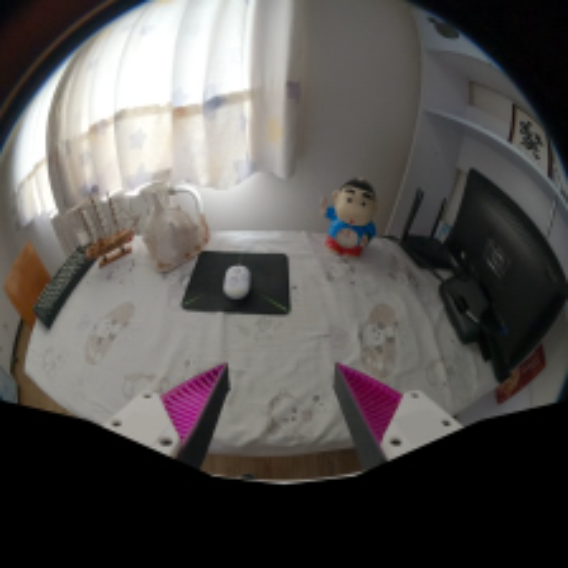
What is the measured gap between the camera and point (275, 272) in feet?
1.878

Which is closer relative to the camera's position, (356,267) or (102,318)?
(102,318)

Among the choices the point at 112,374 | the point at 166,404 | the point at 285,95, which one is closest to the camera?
the point at 166,404

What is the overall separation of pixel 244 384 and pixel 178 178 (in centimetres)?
72.7

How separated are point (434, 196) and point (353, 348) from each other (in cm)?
83.8

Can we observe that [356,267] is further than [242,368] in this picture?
Yes

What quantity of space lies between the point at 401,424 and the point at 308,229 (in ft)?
3.133

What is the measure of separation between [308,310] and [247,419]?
10.65 inches

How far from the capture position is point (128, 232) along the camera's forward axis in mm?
545

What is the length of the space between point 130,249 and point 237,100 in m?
0.580

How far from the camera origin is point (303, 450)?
0.303 m

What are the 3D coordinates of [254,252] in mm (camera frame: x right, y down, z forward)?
(-84, -88, 623)

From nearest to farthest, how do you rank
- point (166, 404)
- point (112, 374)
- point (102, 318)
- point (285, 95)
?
1. point (166, 404)
2. point (112, 374)
3. point (102, 318)
4. point (285, 95)

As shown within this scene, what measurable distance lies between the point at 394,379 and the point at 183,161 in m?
0.882

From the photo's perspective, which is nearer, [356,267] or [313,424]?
[313,424]

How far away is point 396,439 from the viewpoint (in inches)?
2.48

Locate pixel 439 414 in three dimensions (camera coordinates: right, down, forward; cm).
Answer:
(7.3, 6.1, 6.8)

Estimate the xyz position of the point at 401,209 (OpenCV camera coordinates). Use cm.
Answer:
(51.6, -32.5, 83.8)

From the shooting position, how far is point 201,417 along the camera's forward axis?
0.085m

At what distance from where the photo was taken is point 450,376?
14.93 inches

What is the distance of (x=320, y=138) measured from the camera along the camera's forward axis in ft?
2.272

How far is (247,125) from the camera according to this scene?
1.960 ft

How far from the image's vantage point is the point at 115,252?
553 mm
